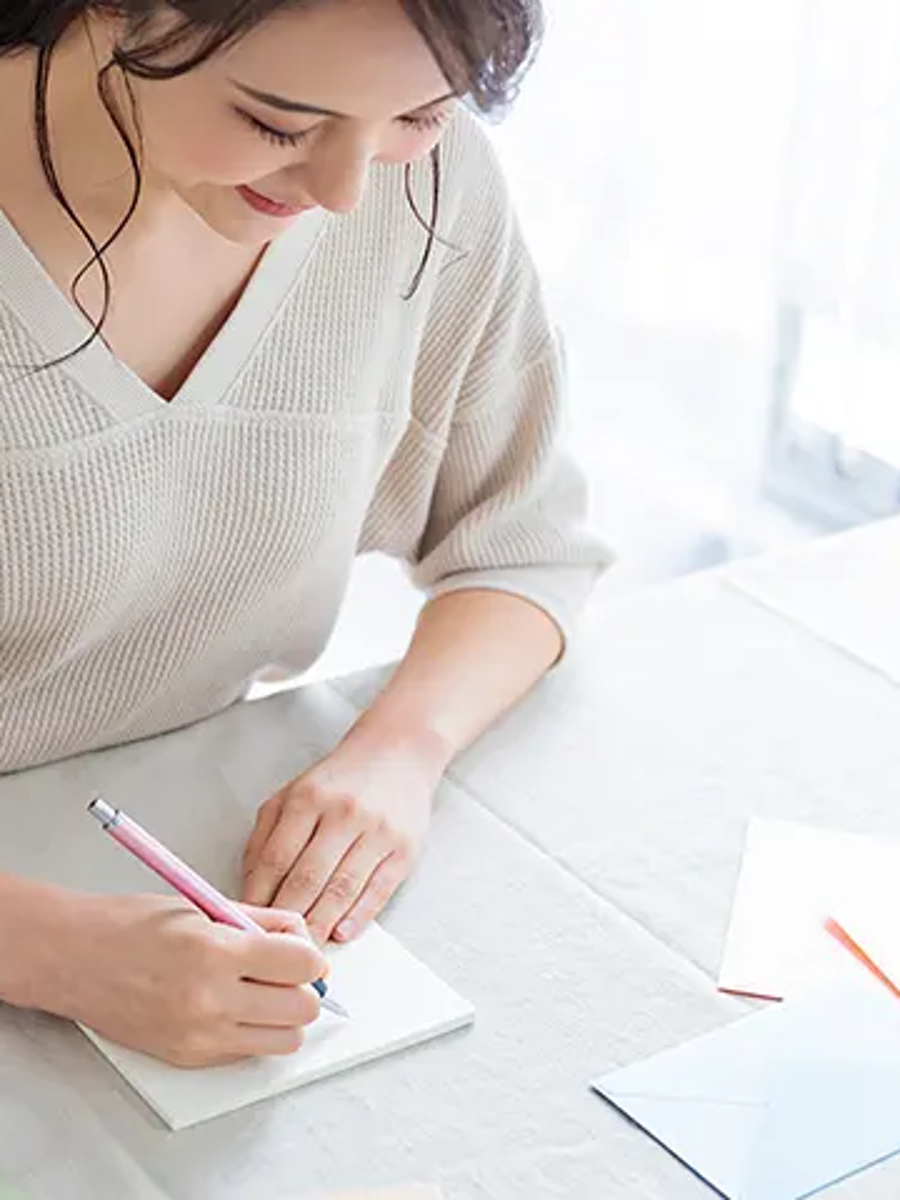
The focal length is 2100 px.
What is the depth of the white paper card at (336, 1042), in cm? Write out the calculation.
Endpoints: (125, 1082), (435, 974)
Real span ≈ 15.2 cm
Span in the image = √((435 − 125)² + (1082 − 974)²) = 328 px
Distance = focal length × real span / span in the image = 2100 × 15.2 / 328 = 97.3 cm
